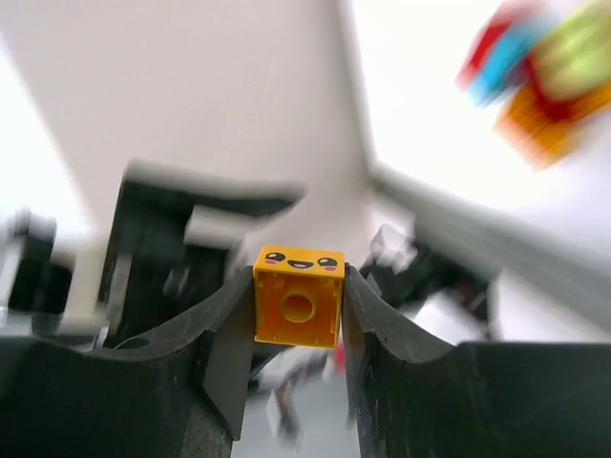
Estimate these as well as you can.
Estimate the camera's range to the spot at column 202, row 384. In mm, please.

roughly 72 mm

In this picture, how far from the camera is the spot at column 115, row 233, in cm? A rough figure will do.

roughly 26 cm

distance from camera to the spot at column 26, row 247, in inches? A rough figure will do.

roughly 9 in

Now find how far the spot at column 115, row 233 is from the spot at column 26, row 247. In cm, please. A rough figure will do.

roughly 5 cm

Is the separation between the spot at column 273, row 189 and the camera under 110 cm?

yes

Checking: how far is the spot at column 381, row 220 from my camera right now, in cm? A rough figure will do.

roughly 76 cm

